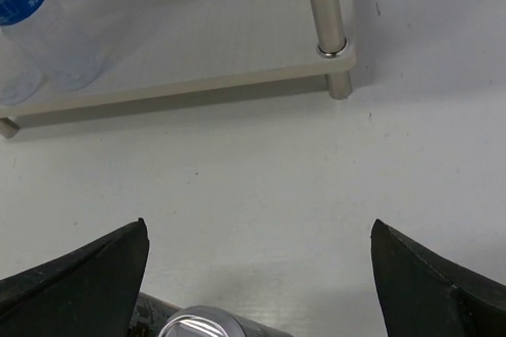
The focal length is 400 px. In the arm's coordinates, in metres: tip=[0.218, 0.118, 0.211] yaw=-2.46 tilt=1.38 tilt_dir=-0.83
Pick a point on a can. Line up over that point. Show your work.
Can: pixel (153, 313)
Going straight down, the gripper lands at: (337, 324)
Offset right in the picture ~ -0.106 m
Offset up in the picture ~ -0.005 m (measured in the arm's xy plane; from this camera angle, the point appears above the landing spot)
Picture right, in the arm's axes = (cos(yaw), sin(yaw)) = (cos(-2.46), sin(-2.46)) = (-0.777, -0.630)
Picture up, in the arm's axes = (-sin(yaw), cos(yaw)) = (0.630, -0.777)
Move = offset right * picture right + offset up * picture up = -0.106 * (-0.777, -0.630) + (-0.005) * (0.630, -0.777) = (0.079, 0.071) m
New position = tip + move = (0.218, 0.118) + (0.079, 0.071) = (0.297, 0.189) m
Distance to move = sqrt(0.079**2 + 0.071**2) = 0.106 m
Lined up to begin with (within 0.02 m)? 0.106 >= 0.02, so no
